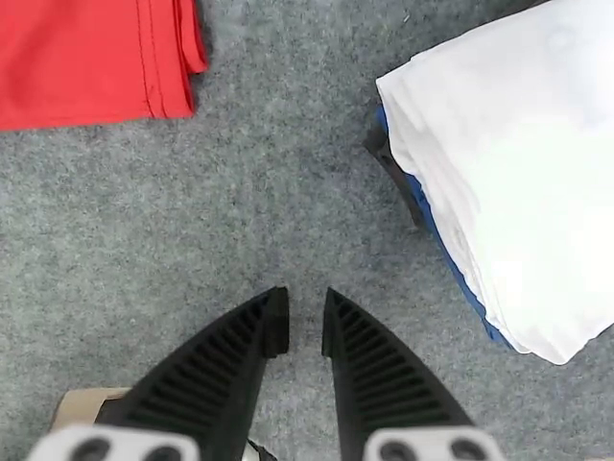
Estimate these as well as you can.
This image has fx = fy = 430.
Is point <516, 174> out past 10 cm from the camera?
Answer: Yes.
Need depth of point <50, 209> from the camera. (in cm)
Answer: Roughly 22.7 cm.
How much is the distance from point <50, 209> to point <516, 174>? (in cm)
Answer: Roughly 22.7 cm.
